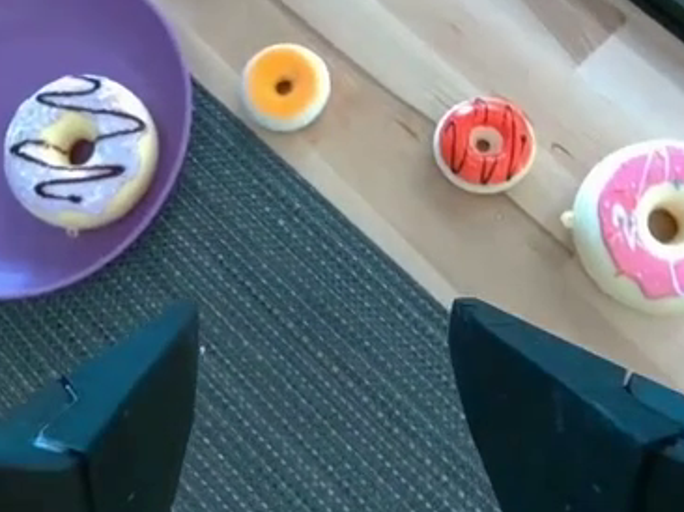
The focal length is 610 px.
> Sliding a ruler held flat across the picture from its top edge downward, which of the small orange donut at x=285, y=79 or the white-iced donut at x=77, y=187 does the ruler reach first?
The small orange donut
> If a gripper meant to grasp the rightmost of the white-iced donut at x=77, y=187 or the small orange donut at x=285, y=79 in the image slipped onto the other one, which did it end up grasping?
The white-iced donut
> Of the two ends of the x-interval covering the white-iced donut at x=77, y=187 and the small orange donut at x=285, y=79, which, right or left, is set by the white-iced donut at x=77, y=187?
Left
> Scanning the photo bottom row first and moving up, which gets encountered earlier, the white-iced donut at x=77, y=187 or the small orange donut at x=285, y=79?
The white-iced donut
